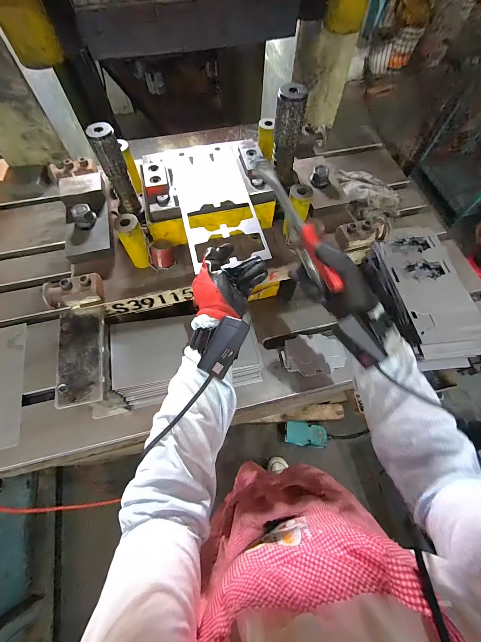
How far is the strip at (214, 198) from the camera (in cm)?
47.4
